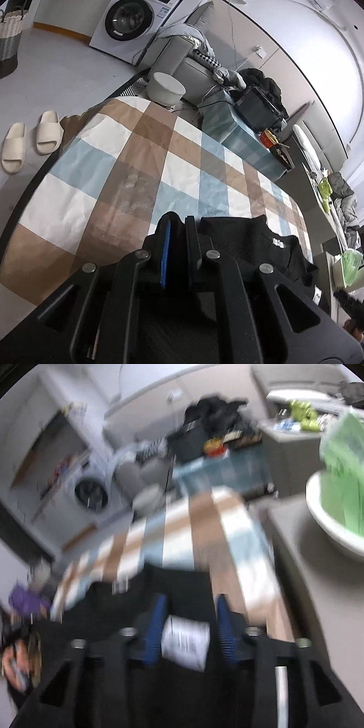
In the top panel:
**Question:** Depth estimate for the checked tablecloth at (116,157), please.
**Answer:** Approximately 23.2 cm.

**Question:** How far does the camera sit from point (60,271)?
**Answer:** That's 11.9 cm.

**Question:** I'd like the distance from the camera to the black garment at (262,246).
**Answer:** It's about 28.9 cm away.

**Question:** distance camera point (68,73)
**Answer:** I'd estimate 101.8 cm.

**Question:** Is point (193,64) out past 180 cm from the camera? Answer yes or no.
**Answer:** no

